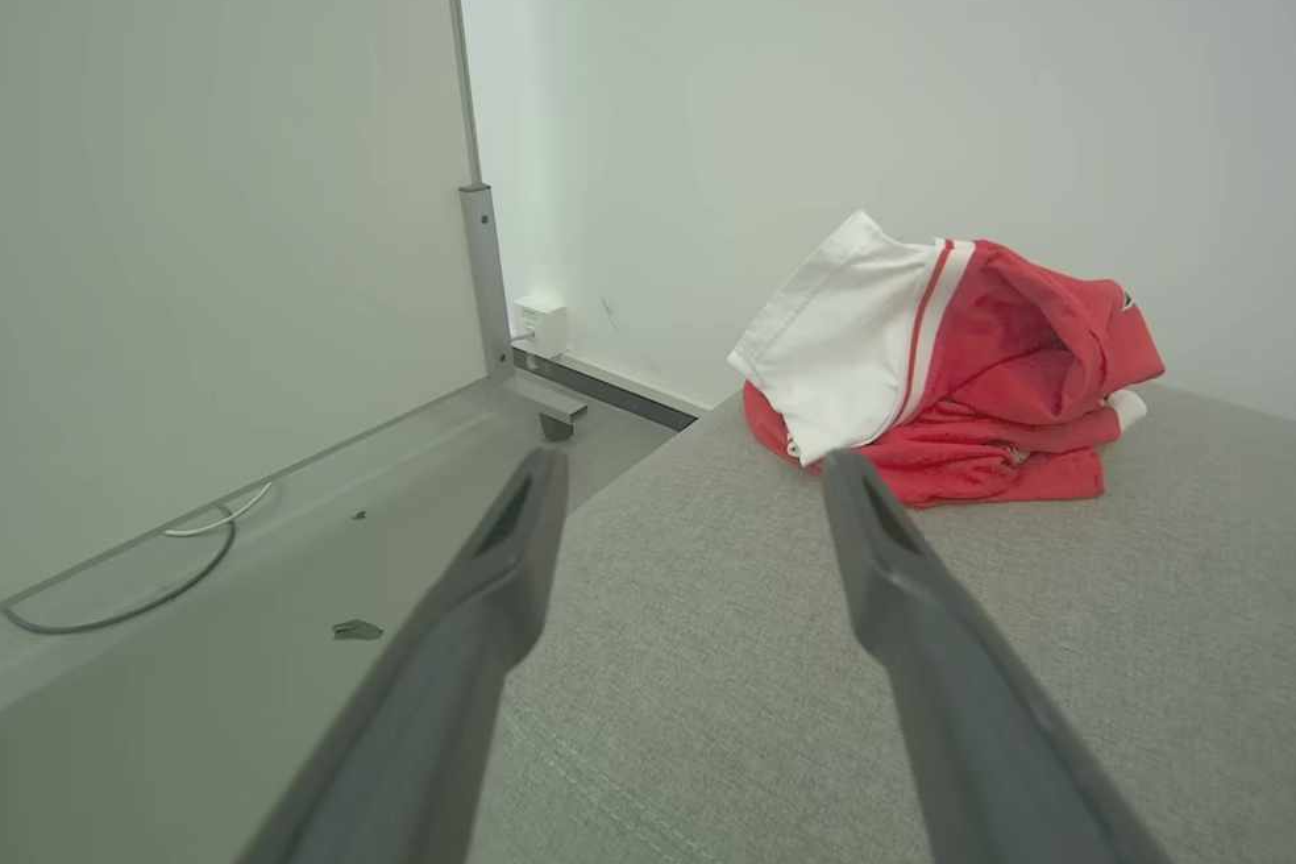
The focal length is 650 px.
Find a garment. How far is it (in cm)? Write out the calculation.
Location: (950, 358)
Opposite edges: (762, 312), (1123, 429)
Size in pixels = √((1123 - 762)² + (429 - 312)²) = 379 px
Actual size ≈ 21.0 cm
Depth = focal length · actual size / size in pixels = 650 · 21.0 / 379 = 36.0 cm
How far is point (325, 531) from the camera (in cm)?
87.3
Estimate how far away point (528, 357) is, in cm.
117.5
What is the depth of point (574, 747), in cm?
25.8
